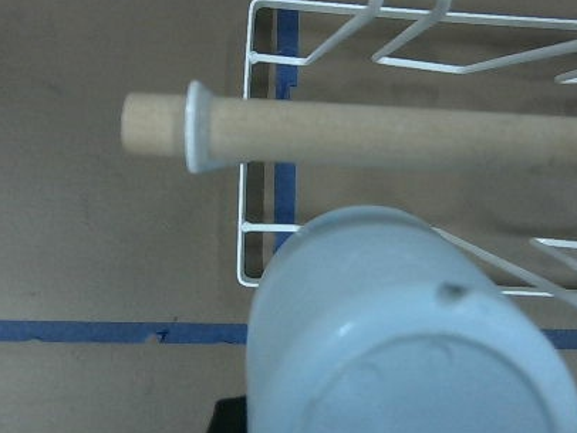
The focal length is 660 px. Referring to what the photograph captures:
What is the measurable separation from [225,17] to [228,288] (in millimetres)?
127

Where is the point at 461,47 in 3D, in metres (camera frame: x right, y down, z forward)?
(0.082, -0.080, 0.303)

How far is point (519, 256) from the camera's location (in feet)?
1.021

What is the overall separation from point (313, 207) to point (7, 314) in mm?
151

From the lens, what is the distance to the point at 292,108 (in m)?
0.140

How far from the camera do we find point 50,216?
0.317m

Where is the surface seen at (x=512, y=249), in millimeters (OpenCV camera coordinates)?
(108, 16, 311)

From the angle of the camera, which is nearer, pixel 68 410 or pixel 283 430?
pixel 283 430

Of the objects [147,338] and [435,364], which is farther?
[147,338]

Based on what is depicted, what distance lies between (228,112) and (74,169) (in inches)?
7.74

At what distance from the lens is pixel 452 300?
119 mm

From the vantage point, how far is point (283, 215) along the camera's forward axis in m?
0.312

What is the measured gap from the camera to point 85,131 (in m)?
0.313

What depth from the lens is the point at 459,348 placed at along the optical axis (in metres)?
0.118

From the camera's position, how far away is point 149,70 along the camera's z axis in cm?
30.9

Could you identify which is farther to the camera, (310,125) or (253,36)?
(253,36)

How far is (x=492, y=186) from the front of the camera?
308mm

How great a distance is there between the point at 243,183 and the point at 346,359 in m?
0.198

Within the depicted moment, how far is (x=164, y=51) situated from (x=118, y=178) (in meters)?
0.063

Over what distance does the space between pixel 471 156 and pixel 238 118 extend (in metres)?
0.050

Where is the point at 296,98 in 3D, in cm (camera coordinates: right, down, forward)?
(0.4, -5.6, 30.8)
